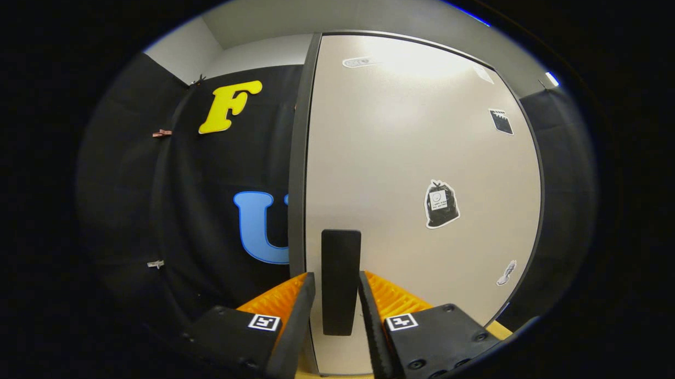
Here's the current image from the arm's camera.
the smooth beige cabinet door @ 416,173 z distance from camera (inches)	7
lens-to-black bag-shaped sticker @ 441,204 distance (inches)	6
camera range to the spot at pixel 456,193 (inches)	7
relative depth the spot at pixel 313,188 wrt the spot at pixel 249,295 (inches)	-14
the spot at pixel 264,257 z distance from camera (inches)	21
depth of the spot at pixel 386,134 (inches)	7
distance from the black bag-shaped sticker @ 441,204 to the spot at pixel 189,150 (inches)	32
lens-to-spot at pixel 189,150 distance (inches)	21
